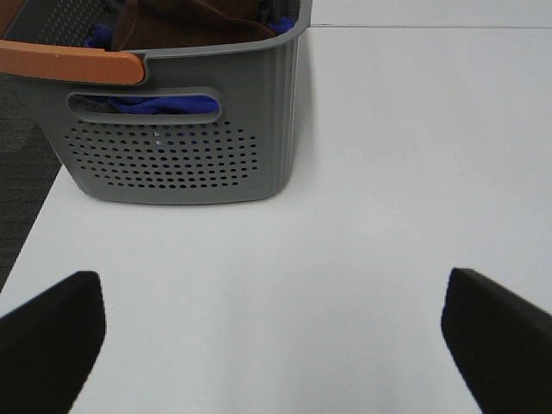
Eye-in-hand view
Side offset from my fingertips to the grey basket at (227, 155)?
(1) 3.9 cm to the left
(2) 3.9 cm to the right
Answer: (1) 3.9 cm to the left
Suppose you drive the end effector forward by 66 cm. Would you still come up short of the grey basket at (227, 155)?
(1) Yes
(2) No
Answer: (2) No
